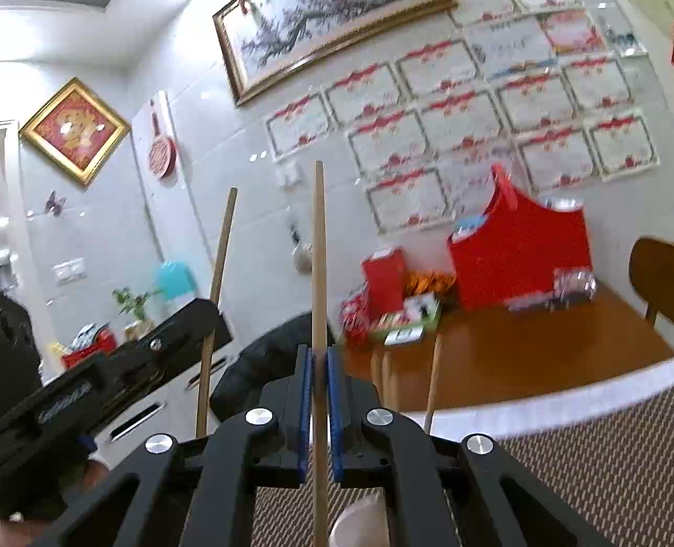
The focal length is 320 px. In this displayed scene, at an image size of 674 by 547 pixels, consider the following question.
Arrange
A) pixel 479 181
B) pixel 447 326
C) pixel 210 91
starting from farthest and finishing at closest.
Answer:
1. pixel 210 91
2. pixel 479 181
3. pixel 447 326

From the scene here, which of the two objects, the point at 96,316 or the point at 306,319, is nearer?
the point at 306,319

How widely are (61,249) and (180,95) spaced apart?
942 mm

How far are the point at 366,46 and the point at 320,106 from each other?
29.0 cm

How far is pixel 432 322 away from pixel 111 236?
1.469m

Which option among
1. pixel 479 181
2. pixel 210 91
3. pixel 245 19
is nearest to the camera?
pixel 479 181

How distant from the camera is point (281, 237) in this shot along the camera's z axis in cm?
126.8

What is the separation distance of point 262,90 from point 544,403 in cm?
132.4

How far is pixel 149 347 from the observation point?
12.3 centimetres

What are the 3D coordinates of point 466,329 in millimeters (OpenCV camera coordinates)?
(322, 138, 743)

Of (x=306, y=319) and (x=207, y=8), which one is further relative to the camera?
(x=207, y=8)

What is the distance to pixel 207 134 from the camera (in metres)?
1.287

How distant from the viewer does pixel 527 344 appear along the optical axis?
0.559 metres

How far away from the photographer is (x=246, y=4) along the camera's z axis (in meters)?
1.023

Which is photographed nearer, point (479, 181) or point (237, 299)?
point (479, 181)

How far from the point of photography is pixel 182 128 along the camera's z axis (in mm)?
1333

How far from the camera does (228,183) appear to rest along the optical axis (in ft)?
4.292

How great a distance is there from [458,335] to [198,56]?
1607 millimetres

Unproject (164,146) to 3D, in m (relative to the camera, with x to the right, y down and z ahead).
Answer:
(-0.823, -0.618, 1.306)

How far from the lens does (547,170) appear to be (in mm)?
820

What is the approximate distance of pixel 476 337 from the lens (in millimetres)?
683

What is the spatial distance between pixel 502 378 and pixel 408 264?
25.11 inches

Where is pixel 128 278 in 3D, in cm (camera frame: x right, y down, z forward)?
(-101.5, 2.4, 133.4)
